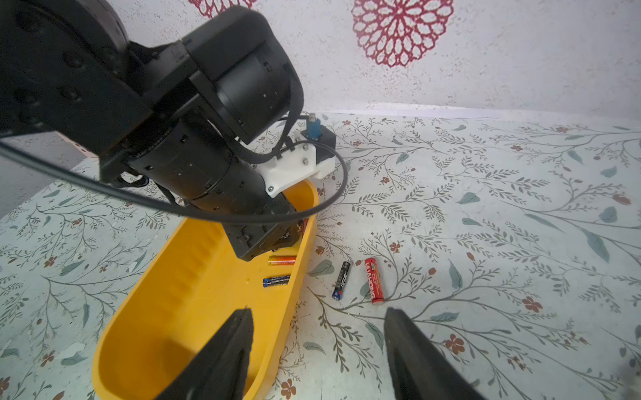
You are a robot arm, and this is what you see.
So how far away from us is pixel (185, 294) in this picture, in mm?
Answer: 278 mm
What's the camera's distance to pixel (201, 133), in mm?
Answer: 151 mm
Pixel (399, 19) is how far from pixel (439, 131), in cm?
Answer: 20.3 cm
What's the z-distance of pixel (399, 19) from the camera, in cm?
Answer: 40.2 cm
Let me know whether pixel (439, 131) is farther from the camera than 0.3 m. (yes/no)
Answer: yes
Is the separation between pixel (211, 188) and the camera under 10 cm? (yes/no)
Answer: no
